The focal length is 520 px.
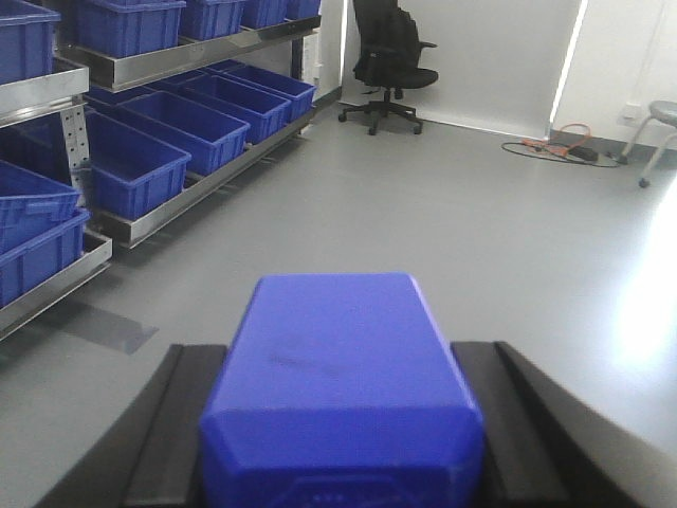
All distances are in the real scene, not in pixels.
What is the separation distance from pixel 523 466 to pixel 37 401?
156.0 cm

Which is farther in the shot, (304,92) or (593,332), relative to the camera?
(304,92)

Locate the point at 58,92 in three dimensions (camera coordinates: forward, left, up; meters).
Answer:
(1.355, 0.720, 0.370)

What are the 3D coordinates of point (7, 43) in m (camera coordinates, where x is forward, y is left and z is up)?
(1.173, 0.739, 0.430)

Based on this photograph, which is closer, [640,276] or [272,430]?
[272,430]

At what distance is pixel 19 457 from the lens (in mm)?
1208

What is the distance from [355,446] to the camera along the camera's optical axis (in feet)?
0.245

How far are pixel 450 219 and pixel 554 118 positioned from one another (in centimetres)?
174.2

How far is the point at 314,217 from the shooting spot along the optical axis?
2440 mm

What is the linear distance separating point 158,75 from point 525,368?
1.828 metres

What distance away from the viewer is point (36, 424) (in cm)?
129.2

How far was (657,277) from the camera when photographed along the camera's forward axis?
7.212ft

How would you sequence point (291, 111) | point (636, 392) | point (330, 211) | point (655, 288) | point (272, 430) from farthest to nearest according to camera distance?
point (291, 111) → point (330, 211) → point (655, 288) → point (636, 392) → point (272, 430)

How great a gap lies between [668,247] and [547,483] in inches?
111.45

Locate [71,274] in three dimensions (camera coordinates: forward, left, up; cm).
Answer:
(153.6, 78.0, -11.5)

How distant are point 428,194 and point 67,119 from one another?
1798 millimetres

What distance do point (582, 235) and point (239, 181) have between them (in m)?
1.726

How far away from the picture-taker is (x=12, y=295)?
1.344 metres

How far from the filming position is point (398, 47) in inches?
138.75

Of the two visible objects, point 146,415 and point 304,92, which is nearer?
point 146,415

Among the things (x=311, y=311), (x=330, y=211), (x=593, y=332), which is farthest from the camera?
(x=330, y=211)

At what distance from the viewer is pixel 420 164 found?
3.196 meters

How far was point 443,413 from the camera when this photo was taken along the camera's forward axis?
3.10 inches
